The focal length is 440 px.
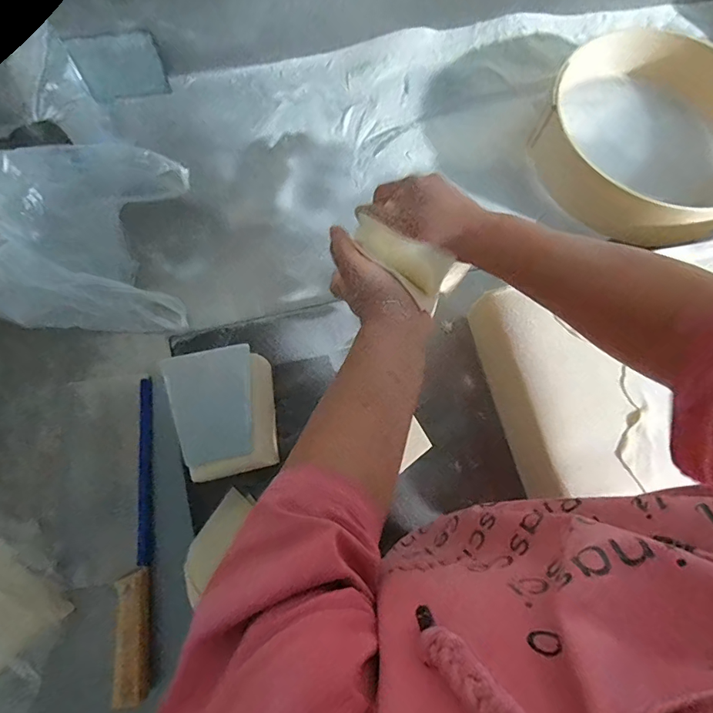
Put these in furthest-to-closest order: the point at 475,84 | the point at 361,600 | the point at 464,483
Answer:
1. the point at 475,84
2. the point at 464,483
3. the point at 361,600

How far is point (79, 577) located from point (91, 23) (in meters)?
0.624

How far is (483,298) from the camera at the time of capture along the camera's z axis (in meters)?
0.483

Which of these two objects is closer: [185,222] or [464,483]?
[464,483]

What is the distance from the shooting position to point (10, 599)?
41.2 cm

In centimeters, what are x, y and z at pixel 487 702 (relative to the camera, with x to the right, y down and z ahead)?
(4.4, 11.7, 15.0)

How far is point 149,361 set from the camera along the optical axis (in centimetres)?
51.5

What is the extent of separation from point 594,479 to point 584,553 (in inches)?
10.09

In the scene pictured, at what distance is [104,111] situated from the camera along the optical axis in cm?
58.6

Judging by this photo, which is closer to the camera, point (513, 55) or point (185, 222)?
point (185, 222)

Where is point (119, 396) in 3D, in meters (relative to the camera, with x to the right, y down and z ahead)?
(-0.270, 0.046, 0.505)

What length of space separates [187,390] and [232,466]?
83mm

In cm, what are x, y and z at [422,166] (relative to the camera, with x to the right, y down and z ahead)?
(9.0, -25.8, 60.2)

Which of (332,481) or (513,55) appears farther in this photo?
(513,55)

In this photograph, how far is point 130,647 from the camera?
16.87 inches

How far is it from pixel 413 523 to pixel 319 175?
0.453 m

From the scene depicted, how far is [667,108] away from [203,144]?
0.647 m

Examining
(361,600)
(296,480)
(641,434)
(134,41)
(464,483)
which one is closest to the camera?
(361,600)

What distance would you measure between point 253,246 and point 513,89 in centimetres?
44.6

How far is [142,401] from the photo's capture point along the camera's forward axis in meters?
0.500

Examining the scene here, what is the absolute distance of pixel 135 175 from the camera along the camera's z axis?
1.755 ft

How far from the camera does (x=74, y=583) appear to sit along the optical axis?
0.447 metres

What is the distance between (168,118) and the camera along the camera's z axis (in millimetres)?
596
